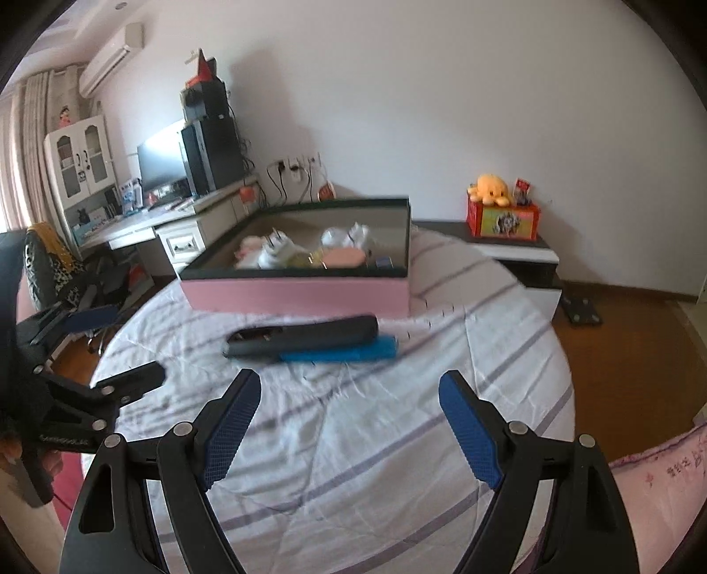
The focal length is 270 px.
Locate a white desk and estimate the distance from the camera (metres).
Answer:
(146,225), 1.010 metres

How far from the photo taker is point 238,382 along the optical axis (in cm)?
9.7

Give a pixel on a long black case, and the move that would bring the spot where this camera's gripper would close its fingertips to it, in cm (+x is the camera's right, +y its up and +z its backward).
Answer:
(305, 338), offset (-3.5, 0.7, -8.9)

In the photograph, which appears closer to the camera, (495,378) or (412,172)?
(495,378)

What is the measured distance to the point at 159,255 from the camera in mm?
1888

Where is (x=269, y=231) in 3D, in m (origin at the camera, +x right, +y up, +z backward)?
(-0.146, 0.132, -0.482)

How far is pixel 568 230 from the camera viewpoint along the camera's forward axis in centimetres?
109.3

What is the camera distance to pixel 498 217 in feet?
3.28

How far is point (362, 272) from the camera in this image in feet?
0.79

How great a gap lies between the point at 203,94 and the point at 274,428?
1397 mm

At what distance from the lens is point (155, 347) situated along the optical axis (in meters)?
0.27

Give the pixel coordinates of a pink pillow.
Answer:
[663, 477]

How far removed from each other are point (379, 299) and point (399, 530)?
0.19 m

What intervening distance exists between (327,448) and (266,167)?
1462mm

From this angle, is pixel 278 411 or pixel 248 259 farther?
pixel 248 259

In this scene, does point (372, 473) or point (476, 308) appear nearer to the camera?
point (372, 473)

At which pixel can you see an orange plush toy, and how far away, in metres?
[491, 190], 0.957 metres

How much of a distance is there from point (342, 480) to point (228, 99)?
165.5cm

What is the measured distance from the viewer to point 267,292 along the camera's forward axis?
0.906 ft

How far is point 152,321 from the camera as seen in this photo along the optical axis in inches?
12.20

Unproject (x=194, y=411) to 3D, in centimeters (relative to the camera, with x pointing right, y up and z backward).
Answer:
(-13.1, -9.3, -19.3)
